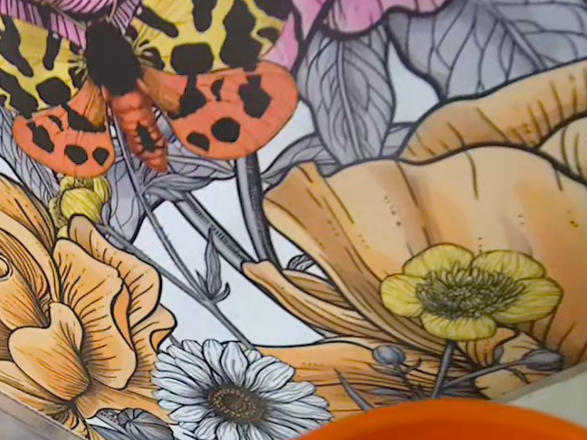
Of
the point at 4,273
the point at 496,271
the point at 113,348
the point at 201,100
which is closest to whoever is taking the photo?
the point at 201,100

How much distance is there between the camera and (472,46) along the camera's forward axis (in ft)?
0.779

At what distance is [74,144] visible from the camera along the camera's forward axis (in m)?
0.293

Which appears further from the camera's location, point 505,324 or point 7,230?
point 7,230

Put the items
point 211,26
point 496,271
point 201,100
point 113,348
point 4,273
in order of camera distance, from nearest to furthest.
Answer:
point 211,26 < point 201,100 < point 496,271 < point 4,273 < point 113,348

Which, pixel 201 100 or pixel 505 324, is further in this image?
pixel 505 324

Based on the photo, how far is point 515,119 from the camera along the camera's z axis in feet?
0.823

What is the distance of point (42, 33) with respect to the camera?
0.850 ft

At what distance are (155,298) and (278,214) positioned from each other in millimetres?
102

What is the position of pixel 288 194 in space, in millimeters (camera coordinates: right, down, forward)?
(-4, -9, 290)

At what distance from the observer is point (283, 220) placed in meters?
0.298

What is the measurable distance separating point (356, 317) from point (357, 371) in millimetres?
42

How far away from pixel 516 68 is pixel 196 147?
11.5 cm

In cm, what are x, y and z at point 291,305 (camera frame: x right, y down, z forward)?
(-0.1, 4.3, 33.7)

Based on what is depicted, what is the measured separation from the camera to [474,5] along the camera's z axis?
23.0 cm

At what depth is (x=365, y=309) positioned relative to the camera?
1.071 ft

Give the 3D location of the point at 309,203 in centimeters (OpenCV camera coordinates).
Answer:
(0.4, -0.5, 29.0)

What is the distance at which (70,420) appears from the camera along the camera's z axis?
49.9 cm

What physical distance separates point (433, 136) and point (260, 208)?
0.073 m

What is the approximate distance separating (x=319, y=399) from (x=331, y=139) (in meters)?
0.174

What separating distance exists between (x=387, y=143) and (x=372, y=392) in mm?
157

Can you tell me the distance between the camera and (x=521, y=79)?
0.242m

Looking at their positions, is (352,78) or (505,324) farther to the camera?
(505,324)
